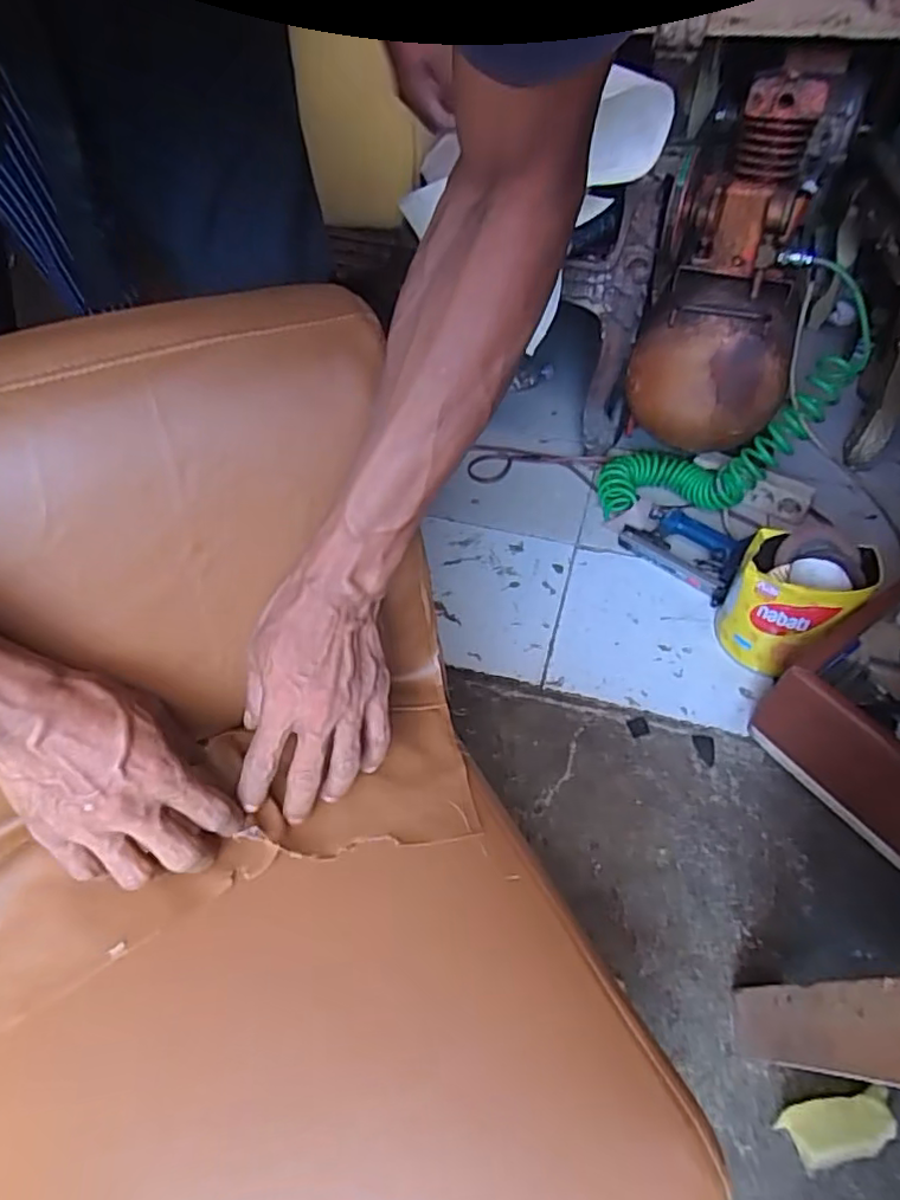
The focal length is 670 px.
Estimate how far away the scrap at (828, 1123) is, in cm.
56.5
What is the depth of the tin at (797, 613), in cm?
88.9
